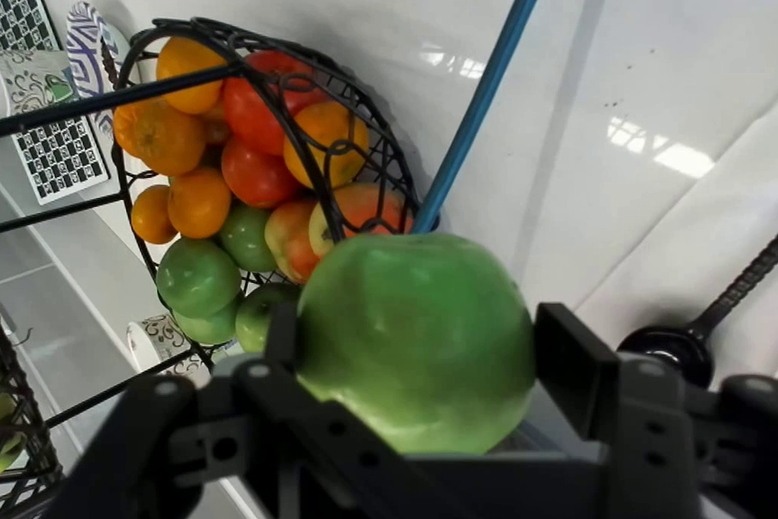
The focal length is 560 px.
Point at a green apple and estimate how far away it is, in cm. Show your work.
Location: (197, 274)
Edge pixels: (167, 249), (224, 306)
Apparent size = sqrt((224 - 167)^2 + (306 - 249)^2) = 81 px
Physical size: about 6.5 cm
Depth = focal length * physical size / apparent size = 560 * 6.5 / 81 = 44.9 cm
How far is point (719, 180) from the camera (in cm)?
23.8
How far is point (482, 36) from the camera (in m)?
0.299
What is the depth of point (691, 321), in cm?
26.8
